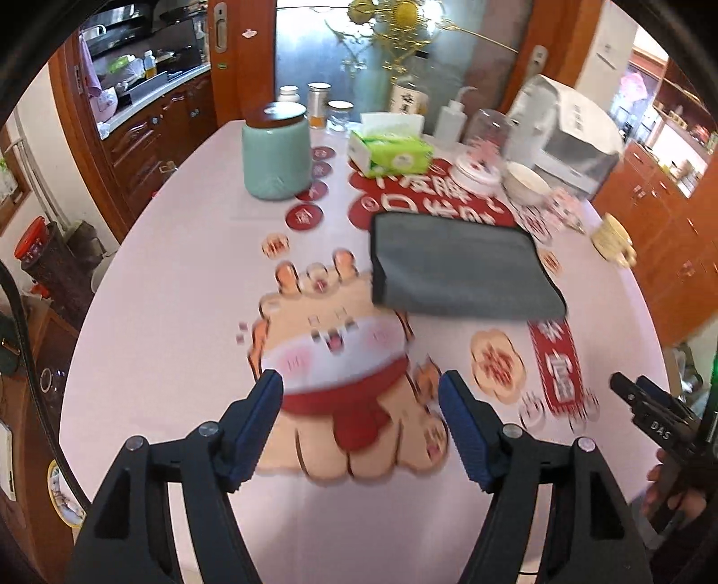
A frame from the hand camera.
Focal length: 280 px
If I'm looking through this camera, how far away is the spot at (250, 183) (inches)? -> 14.8 inches.
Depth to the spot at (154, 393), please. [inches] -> 9.2 inches.
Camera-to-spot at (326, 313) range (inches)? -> 12.2 inches.
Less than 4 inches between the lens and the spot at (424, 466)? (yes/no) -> No.
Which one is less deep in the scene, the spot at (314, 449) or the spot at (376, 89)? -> The spot at (314, 449).
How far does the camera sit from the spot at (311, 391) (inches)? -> 10.4 inches.
